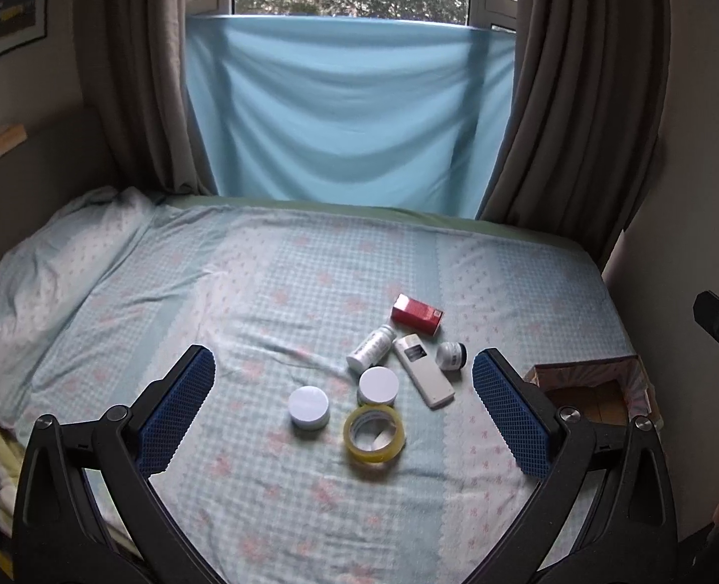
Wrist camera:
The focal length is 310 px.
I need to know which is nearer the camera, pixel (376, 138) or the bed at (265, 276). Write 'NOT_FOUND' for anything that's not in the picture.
the bed at (265, 276)

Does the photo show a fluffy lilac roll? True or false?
false

